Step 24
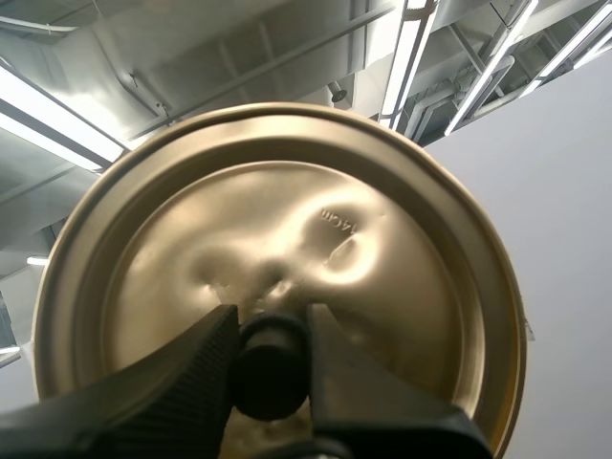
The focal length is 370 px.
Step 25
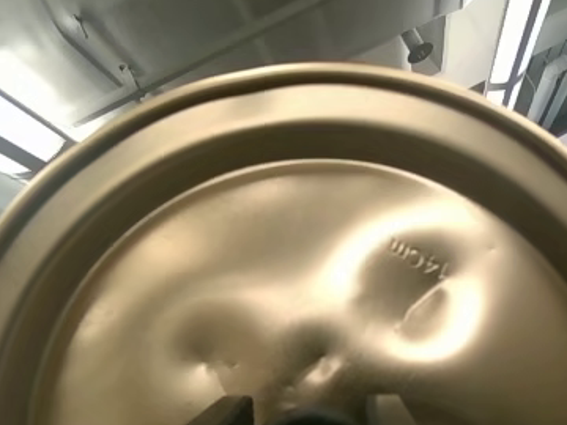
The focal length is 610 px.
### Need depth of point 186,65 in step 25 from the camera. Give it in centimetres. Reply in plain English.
Along the camera's viewing axis, point 186,65 in step 25 is 230 centimetres out.

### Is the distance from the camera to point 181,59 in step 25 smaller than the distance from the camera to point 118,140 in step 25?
Nope.

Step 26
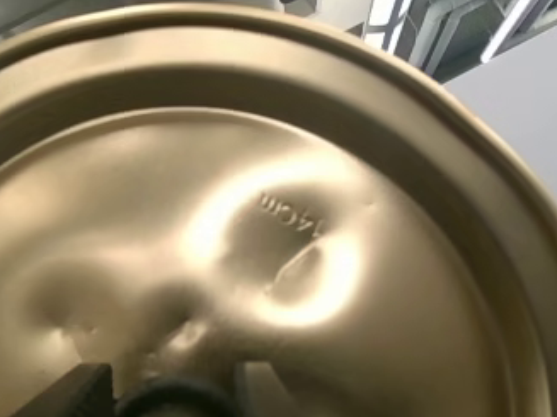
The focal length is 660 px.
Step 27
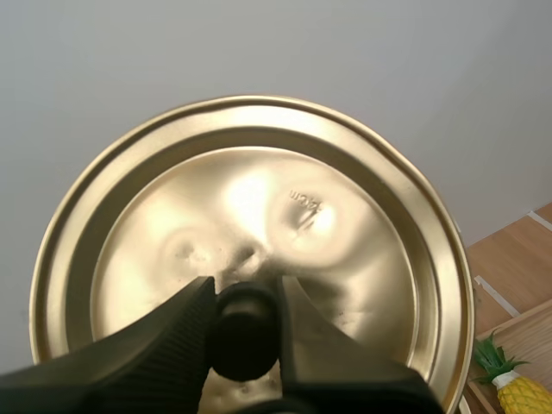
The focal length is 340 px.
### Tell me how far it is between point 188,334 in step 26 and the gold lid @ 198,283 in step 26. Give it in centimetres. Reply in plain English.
Taking depth into account, point 188,334 in step 26 and the gold lid @ 198,283 in step 26 are 1 centimetre apart.

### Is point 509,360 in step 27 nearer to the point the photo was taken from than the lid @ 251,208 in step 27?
Nope.

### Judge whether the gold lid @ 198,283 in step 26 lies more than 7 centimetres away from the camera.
Yep.

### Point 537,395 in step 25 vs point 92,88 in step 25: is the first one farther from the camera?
Nope.

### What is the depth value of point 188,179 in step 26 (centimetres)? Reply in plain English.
Point 188,179 in step 26 has a depth from the camera of 14 centimetres.

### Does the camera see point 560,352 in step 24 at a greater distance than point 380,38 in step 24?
Nope.

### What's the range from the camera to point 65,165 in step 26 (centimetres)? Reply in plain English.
The picture puts point 65,165 in step 26 at a depth of 13 centimetres.

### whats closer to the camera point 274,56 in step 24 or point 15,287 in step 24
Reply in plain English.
For point 274,56 in step 24 versus point 15,287 in step 24, closer to the camera is point 274,56 in step 24.

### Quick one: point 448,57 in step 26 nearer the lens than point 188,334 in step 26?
Nope.

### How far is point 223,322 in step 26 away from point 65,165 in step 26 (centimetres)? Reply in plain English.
Measured in 3D, the distance from point 223,322 in step 26 to point 65,165 in step 26 is 5 centimetres.

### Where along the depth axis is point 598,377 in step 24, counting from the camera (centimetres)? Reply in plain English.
In camera coordinates, point 598,377 in step 24 has a depth of 48 centimetres.

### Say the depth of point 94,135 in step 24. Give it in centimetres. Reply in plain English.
The depth at point 94,135 in step 24 is 120 centimetres.

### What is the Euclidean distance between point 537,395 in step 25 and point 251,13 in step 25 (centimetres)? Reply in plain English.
Straight-line distance, point 537,395 in step 25 to point 251,13 in step 25: 217 centimetres.

